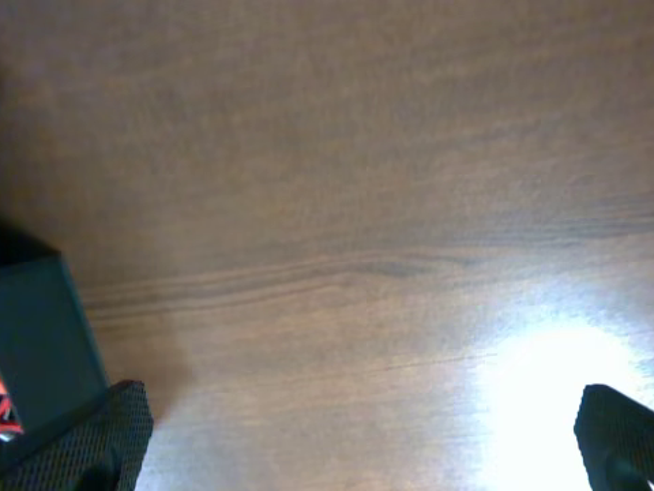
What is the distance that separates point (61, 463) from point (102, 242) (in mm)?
318

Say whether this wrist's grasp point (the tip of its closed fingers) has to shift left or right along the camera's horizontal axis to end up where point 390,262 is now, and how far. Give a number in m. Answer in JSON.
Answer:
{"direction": "right", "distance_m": 0.041}

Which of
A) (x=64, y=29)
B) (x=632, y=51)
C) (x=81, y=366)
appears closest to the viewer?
(x=632, y=51)

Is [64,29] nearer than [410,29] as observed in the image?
No

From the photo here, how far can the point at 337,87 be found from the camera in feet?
1.03

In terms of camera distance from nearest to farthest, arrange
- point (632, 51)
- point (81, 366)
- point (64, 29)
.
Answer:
point (632, 51), point (64, 29), point (81, 366)

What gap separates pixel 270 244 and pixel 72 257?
160mm

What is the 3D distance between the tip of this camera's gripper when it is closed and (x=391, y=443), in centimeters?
30.1

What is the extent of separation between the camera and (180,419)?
38.3cm

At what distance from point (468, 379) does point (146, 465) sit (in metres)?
0.29

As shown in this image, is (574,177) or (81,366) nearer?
(574,177)

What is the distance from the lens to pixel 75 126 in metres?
0.34

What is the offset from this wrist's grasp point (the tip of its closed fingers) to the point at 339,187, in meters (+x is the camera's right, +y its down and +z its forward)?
(0.003, -0.077, 0.232)

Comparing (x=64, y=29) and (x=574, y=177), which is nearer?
(x=574, y=177)

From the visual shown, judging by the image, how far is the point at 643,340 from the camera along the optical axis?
31.8 centimetres

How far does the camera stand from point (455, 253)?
324 mm

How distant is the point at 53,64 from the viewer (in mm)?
338

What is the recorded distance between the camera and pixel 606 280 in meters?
0.31

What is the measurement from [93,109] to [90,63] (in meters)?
0.03

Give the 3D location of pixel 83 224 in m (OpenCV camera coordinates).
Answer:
(-0.188, -0.017, 0.359)

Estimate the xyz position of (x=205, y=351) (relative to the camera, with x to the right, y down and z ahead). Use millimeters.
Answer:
(-98, 85, 367)

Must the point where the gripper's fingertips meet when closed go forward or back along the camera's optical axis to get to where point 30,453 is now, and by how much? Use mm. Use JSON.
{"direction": "back", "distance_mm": 27}

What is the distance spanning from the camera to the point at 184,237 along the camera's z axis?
1.149ft

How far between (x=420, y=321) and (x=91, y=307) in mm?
264

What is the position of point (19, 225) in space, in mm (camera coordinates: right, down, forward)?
(-241, -16, 366)

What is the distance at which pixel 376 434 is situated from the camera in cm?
36.2

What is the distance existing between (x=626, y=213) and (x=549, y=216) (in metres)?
0.06
